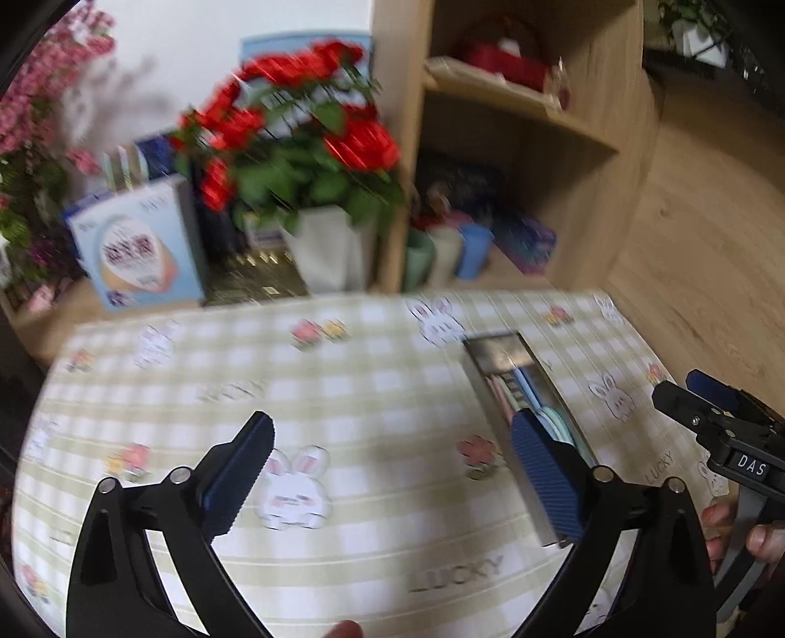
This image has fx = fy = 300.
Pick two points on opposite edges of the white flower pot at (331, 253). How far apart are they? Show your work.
Real size ≈ 13.6 cm
Edge pixels: (290, 253), (375, 245)
Size in the image = √((375 − 290)² + (253 − 245)²) = 85 px
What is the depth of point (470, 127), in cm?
62.0
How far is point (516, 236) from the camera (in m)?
0.67
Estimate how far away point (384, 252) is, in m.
0.47
